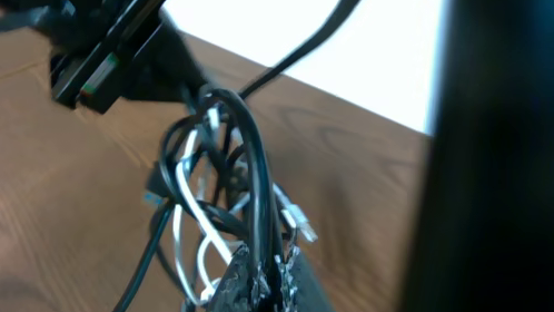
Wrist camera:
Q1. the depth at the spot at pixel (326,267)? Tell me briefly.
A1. The distance between the lens and the spot at pixel (326,267) is 41.6 centimetres.

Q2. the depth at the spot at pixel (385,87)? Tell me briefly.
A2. The distance between the lens and the spot at pixel (385,87) is 59.7 centimetres.

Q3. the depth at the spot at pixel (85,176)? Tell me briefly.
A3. The distance between the lens and the spot at pixel (85,176) is 51.8 centimetres.

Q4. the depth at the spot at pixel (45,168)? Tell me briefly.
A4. The distance between the lens and the spot at pixel (45,168) is 52.9 centimetres.

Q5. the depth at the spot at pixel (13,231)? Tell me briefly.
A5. The distance between the lens and the spot at pixel (13,231) is 44.5 centimetres.

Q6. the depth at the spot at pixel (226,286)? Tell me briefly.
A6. The distance between the lens and the spot at pixel (226,286) is 7.8 centimetres.

